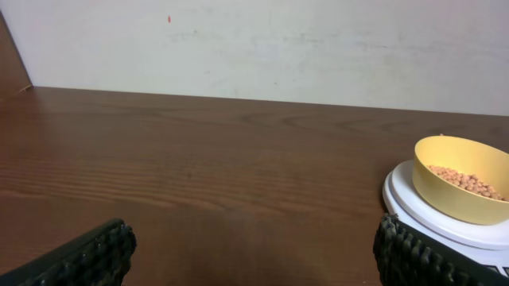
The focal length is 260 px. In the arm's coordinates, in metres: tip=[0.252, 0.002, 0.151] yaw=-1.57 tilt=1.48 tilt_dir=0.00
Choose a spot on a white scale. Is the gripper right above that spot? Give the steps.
White scale: at (479, 241)
Spot straight below the gripper: below the picture
Gap right in the picture ~ 0.231 m
Gap up in the picture ~ 0.104 m
Picture right, in the arm's axes = (cos(yaw), sin(yaw)) = (cos(-1.57), sin(-1.57)) = (0.001, -1.000)
Picture up, in the arm's axes = (-sin(yaw), cos(yaw)) = (1.000, 0.001)
Move = gap right * picture right + gap up * picture up = 0.231 * (0.001, -1.000) + 0.104 * (1.000, 0.001) = (0.104, -0.231) m
Target = tip + move = (0.252, 0.002) + (0.104, -0.231) = (0.356, -0.229) m
Distance to move = sqrt(0.104**2 + (-0.231)**2) = 0.253 m
Lined up (within 0.02 m)? 0.253 >= 0.02, so no
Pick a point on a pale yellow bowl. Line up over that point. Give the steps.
Pale yellow bowl: at (460, 154)
Spot straight below the gripper: below the picture
Gap right in the picture ~ 0.270 m
Gap up in the picture ~ 0.214 m
Picture right, in the arm's axes = (cos(yaw), sin(yaw)) = (cos(-1.57), sin(-1.57)) = (0.001, -1.000)
Picture up, in the arm's axes = (-sin(yaw), cos(yaw)) = (1.000, 0.001)
Move = gap right * picture right + gap up * picture up = 0.270 * (0.001, -1.000) + 0.214 * (1.000, 0.001) = (0.214, -0.270) m
Target = tip + move = (0.252, 0.002) + (0.214, -0.270) = (0.466, -0.268) m
Distance to move = sqrt(0.214**2 + (-0.270)**2) = 0.345 m
Lined up before the move (within 0.02 m)? 0.345 >= 0.02, so no
